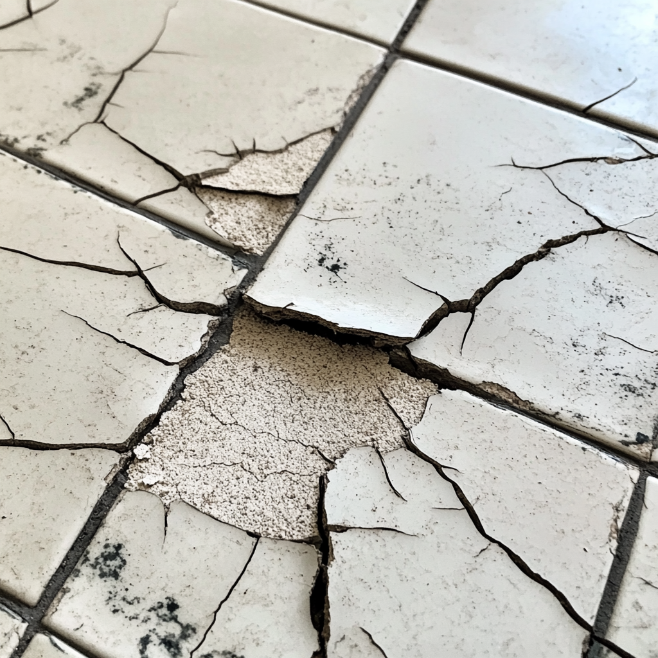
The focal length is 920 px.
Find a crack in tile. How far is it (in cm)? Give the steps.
Position in the image: (123, 341)
Edges: (61, 310), (177, 364)
Size in the image = sqrt((177 - 61)**2 + (364 - 310)**2) = 128 px
True size ~ 5.3 cm
Distance from the camera = focal length * true size / size in the image = 920 * 5.3 / 128 = 38.1 cm
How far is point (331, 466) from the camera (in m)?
0.360
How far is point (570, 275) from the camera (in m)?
0.400
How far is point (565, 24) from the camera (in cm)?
48.0
